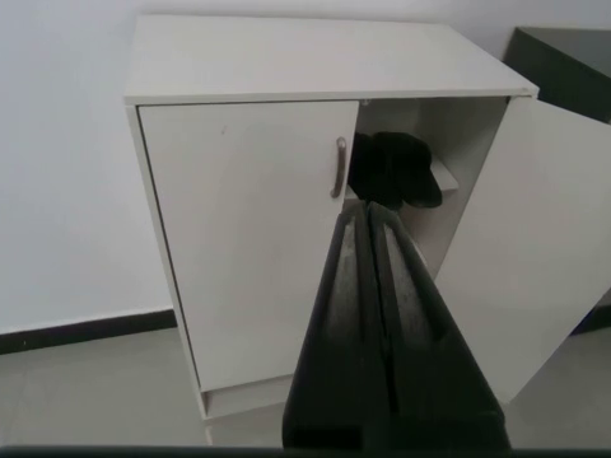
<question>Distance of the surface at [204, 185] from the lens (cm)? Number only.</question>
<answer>35.1</answer>
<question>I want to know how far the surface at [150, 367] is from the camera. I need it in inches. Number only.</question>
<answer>28.4</answer>
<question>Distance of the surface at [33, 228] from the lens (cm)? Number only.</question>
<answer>58.4</answer>
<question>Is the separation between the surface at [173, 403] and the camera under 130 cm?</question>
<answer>Yes.</answer>
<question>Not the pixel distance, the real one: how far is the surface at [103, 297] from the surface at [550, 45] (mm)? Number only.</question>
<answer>736</answer>
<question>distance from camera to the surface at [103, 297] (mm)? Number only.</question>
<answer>695</answer>
